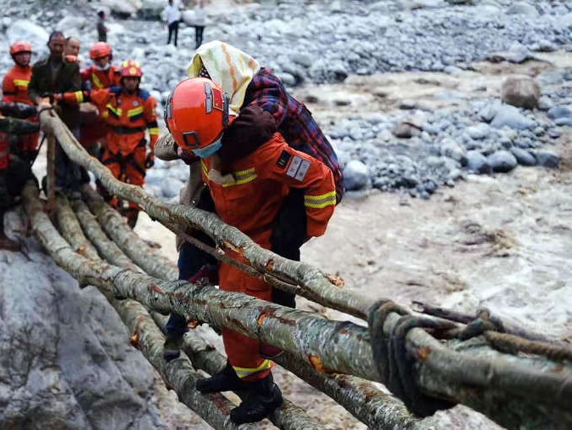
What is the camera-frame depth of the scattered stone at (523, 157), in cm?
925.0
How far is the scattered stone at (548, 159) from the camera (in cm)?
916.4
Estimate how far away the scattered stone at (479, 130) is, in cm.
996.9
